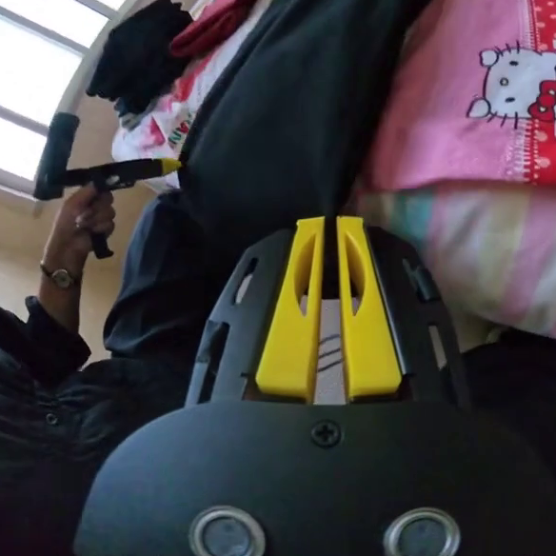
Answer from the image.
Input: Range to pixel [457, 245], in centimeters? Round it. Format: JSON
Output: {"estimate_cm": 13}
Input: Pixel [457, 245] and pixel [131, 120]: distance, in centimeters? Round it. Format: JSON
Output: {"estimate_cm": 81}
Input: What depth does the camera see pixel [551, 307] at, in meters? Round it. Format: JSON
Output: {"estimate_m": 0.10}
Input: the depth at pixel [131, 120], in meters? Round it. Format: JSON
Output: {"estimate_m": 0.60}
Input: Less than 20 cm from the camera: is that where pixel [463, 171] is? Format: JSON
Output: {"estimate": true}
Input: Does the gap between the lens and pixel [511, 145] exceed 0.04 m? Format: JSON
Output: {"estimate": true}
